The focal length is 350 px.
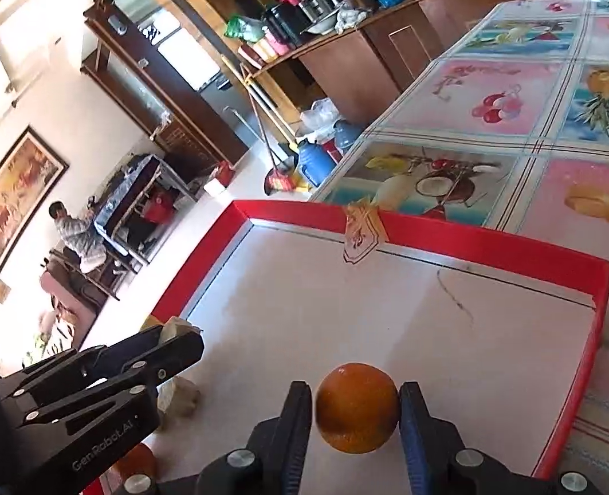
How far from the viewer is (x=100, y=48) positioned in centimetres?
317.3

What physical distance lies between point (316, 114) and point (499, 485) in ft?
6.099

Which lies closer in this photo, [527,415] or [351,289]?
[527,415]

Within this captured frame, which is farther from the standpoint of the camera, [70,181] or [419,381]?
[70,181]

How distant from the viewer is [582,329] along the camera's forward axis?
0.315ft

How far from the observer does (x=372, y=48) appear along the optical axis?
1.164 m

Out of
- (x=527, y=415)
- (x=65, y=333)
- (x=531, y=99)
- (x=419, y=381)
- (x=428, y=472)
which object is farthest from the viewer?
(x=65, y=333)

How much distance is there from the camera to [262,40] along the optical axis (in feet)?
5.048

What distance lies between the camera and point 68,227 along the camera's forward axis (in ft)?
9.429

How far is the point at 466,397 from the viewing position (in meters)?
0.110

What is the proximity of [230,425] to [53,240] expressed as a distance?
4622 mm

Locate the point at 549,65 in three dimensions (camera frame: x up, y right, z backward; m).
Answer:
(0.170, 0.200, -0.222)

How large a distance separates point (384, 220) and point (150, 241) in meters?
3.905

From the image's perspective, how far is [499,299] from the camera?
0.414ft

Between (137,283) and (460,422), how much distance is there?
11.480 feet

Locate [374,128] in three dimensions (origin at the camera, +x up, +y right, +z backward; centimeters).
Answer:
(10.2, 5.6, -28.5)

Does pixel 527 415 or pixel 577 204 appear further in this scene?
pixel 577 204

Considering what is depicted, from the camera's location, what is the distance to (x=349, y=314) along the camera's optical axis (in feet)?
0.555

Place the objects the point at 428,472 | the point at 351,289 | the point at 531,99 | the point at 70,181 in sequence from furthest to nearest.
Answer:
the point at 70,181 → the point at 531,99 → the point at 351,289 → the point at 428,472

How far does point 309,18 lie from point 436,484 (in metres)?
1.708

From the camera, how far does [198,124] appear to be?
128.85 inches

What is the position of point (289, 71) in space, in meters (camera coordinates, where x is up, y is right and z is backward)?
(0.998, -0.112, -1.830)

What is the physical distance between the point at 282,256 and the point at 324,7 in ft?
5.196
